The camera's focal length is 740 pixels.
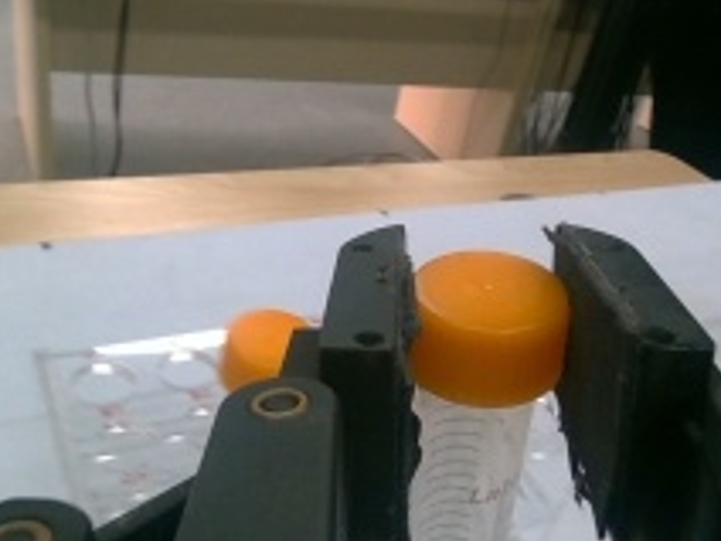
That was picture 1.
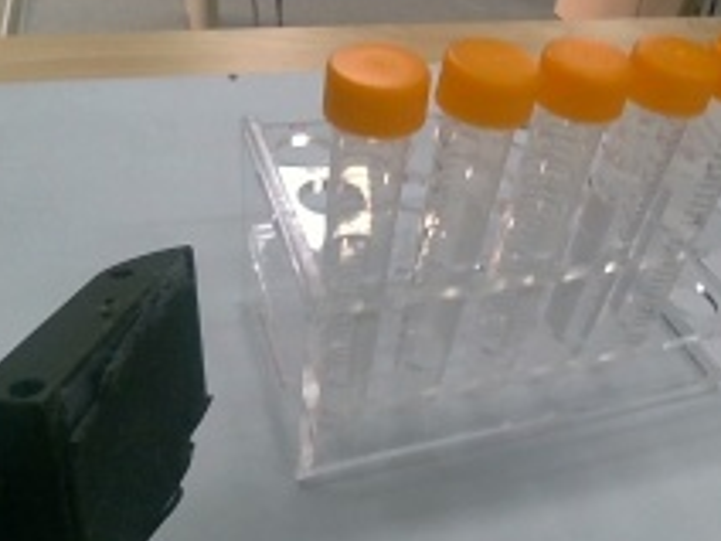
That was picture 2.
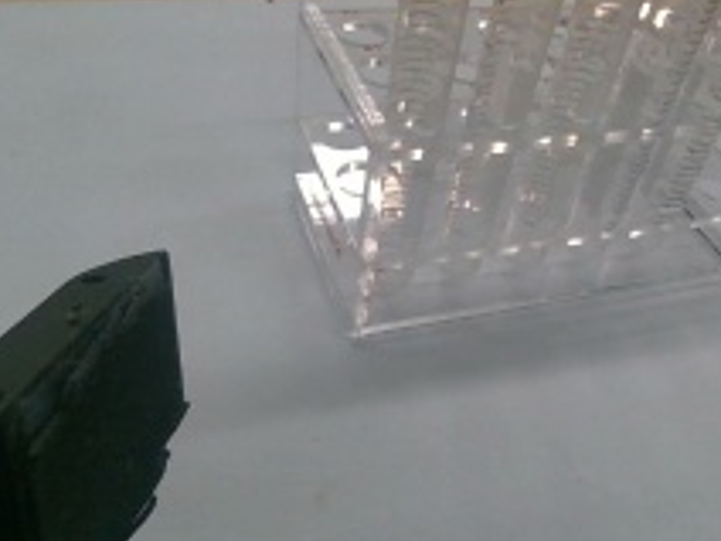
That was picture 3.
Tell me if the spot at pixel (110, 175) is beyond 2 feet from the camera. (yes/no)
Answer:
No.
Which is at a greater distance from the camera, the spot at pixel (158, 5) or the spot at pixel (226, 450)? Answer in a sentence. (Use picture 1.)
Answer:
That would be the spot at pixel (158, 5).
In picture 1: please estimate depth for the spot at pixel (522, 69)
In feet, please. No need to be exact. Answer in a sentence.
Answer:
It's roughly 6 feet from the lens.
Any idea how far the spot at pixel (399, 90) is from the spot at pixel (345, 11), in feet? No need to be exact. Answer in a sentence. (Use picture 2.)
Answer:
It comes to 7 feet.
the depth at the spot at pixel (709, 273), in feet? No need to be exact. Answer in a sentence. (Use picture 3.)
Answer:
The spot at pixel (709, 273) sits about 1 foot away.
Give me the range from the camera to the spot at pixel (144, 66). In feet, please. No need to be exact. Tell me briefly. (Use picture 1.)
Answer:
Depth: 5 feet.
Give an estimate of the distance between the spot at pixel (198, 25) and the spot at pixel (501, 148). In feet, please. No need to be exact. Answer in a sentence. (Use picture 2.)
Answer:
It's about 5 feet.
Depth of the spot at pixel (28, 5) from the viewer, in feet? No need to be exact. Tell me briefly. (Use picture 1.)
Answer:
Around 5 feet.
